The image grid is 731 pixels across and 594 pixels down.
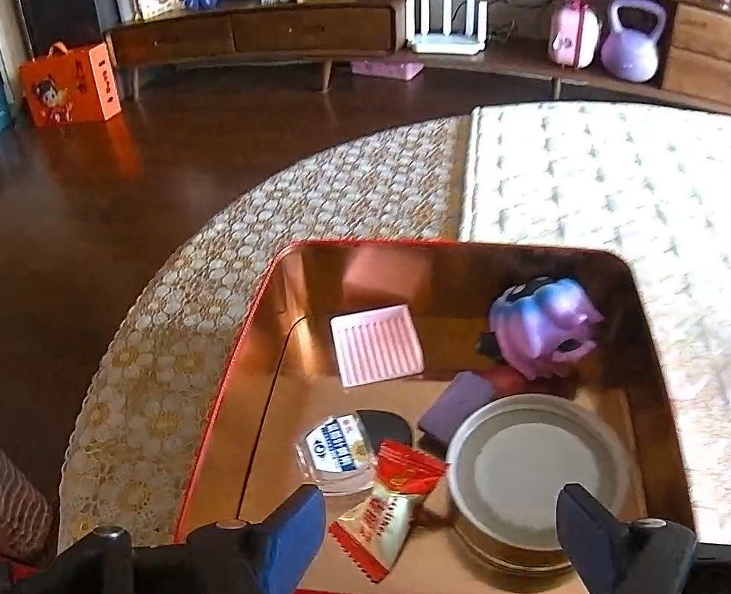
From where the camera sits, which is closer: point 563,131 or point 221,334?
point 221,334

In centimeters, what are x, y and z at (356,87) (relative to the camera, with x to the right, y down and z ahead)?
(-4.7, -74.7, 191.2)

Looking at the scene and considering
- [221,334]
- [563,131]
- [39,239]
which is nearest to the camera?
[221,334]

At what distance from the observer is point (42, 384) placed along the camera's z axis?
3.346 feet

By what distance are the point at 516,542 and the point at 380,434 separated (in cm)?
8.0

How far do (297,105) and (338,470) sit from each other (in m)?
1.77

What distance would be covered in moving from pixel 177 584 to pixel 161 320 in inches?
11.62

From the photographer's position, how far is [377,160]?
0.49m

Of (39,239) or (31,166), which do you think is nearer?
(39,239)

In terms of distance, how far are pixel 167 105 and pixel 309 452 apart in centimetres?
207.9

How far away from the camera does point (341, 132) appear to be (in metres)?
1.65

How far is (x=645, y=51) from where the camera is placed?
1.42 m

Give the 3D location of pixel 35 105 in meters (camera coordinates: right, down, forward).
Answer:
(-1.444, -0.856, 2.021)

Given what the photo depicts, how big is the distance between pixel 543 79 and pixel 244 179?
1144 mm

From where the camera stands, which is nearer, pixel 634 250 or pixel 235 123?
pixel 634 250

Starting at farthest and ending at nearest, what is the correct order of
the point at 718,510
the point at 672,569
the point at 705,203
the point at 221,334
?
the point at 705,203
the point at 221,334
the point at 718,510
the point at 672,569

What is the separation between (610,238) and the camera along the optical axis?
0.38 metres

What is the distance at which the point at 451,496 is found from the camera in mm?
210

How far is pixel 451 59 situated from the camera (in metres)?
1.70

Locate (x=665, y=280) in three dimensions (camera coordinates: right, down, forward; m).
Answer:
(0.201, -0.015, 0.341)

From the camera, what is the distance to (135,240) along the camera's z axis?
134.8 centimetres

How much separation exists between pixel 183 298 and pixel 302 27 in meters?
1.62

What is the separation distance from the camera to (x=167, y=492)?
0.26 metres
